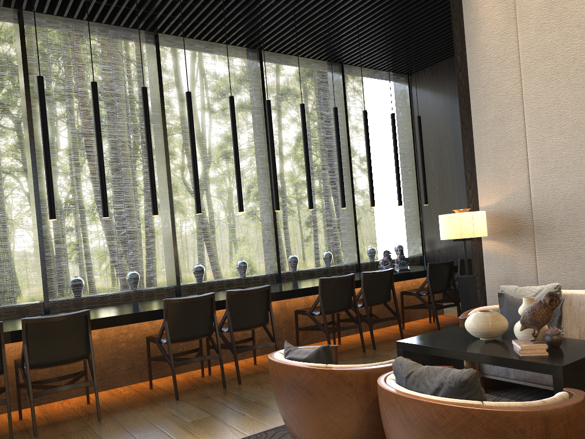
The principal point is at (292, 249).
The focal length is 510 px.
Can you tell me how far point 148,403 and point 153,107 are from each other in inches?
155

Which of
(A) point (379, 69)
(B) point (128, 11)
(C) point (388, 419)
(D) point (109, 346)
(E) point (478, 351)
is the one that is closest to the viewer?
(C) point (388, 419)

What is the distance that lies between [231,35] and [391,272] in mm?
3668

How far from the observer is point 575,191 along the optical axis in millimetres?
3717

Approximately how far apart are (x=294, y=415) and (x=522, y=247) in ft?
8.47

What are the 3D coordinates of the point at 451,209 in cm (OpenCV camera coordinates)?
(260, -65, 828)

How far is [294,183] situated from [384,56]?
15397 mm

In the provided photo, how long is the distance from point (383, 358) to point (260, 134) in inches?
149

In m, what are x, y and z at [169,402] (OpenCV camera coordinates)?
(-0.99, 1.23, 4.08)

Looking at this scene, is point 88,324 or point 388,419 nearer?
point 388,419

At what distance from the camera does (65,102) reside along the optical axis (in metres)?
5.70

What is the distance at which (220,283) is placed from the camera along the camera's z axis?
21.9 ft

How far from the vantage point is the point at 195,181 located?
521 cm

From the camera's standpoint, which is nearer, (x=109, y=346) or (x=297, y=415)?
(x=297, y=415)

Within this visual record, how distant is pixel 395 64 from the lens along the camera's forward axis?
8214 millimetres

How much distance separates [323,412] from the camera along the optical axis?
2395mm

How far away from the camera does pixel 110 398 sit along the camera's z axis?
14.3 ft

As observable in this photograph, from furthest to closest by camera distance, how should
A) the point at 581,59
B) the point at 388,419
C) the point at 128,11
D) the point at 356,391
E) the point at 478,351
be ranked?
the point at 128,11 → the point at 581,59 → the point at 478,351 → the point at 356,391 → the point at 388,419

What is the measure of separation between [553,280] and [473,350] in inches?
62.2

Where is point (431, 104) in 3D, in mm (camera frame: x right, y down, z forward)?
(2325, -2415, 8453)

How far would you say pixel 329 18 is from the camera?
6308 millimetres

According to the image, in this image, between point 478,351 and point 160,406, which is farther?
point 160,406

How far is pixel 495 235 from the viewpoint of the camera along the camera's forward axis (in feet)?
14.1
